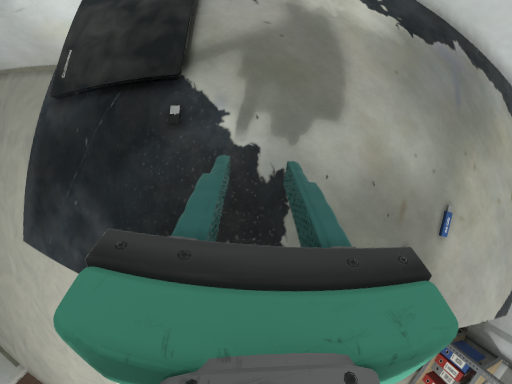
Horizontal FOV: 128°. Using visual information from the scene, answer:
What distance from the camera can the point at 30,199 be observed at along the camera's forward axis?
25.0cm

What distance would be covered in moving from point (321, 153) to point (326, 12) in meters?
0.228

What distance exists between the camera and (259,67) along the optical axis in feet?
0.861

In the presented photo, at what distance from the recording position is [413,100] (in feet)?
0.905

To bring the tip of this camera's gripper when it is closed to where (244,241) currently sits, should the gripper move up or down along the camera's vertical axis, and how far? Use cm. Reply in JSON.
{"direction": "down", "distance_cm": 7.9}

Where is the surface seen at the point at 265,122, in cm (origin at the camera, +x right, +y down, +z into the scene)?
(1.1, -8.3, 26.6)

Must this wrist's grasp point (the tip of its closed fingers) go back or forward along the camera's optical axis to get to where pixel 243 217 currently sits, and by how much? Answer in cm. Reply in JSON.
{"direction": "forward", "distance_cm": 6.2}

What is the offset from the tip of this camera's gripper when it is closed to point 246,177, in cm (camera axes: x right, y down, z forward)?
(-1.3, 0.3, 6.0)

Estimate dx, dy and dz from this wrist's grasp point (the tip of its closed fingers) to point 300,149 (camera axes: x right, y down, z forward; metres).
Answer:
(0.052, -0.032, 0.062)

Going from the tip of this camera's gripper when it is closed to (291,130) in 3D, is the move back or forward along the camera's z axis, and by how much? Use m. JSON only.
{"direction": "forward", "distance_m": 0.061}

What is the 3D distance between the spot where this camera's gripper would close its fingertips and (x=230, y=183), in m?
0.068

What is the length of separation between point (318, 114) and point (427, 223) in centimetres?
24.0

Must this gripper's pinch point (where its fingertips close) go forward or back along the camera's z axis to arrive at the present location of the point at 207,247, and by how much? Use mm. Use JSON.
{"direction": "back", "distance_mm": 132}

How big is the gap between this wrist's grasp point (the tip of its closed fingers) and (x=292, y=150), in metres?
0.081

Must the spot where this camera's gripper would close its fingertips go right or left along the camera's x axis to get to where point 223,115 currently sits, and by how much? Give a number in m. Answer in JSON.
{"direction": "left", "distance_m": 0.040}

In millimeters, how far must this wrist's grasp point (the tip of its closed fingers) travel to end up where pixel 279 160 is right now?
69

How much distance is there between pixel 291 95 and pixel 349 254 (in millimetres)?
237

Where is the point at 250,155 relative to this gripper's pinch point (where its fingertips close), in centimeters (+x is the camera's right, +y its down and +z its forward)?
(-0.8, -2.3, 5.9)

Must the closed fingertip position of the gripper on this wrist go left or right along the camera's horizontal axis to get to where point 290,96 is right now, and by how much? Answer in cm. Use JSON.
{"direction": "right", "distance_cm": 4.2}

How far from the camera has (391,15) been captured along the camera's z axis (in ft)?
0.880
